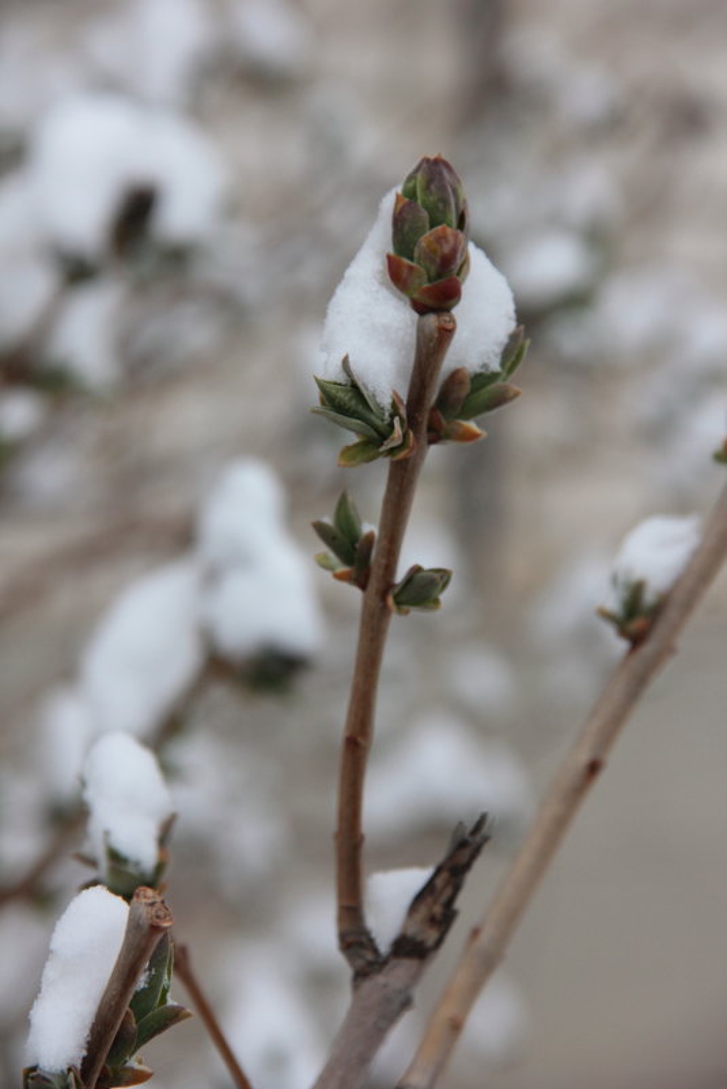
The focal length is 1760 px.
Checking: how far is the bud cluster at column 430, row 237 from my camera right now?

Estimated at 6.7 in.

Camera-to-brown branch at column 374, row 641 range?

7.6 in, roughly.

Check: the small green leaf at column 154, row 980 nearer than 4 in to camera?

No.

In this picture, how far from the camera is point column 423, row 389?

Close to 7.1 in.

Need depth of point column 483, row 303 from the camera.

Approximately 7.6 in.

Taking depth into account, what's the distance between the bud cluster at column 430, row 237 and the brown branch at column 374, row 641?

Best guess: 1.8 in.

